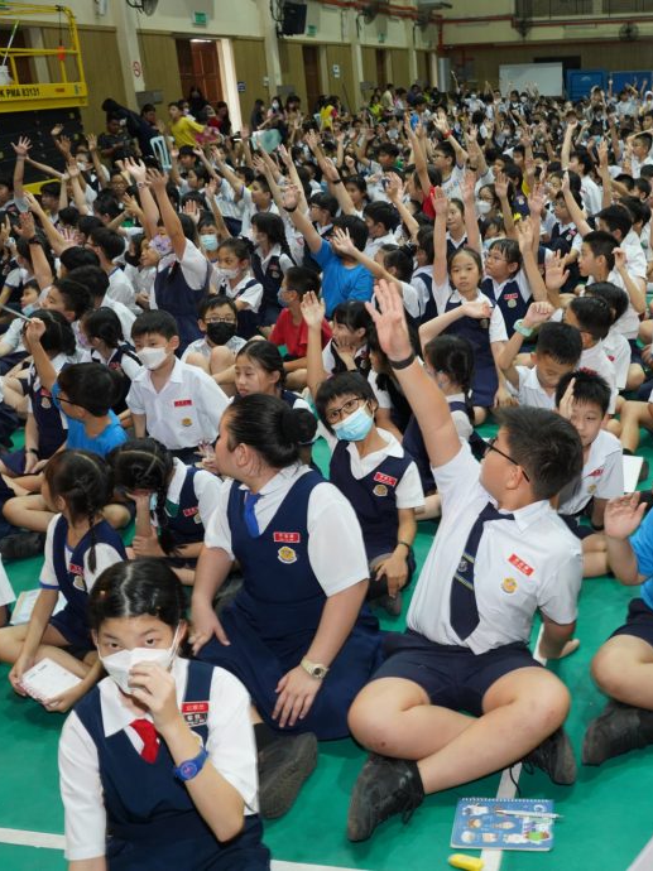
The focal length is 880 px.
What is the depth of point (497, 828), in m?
2.688
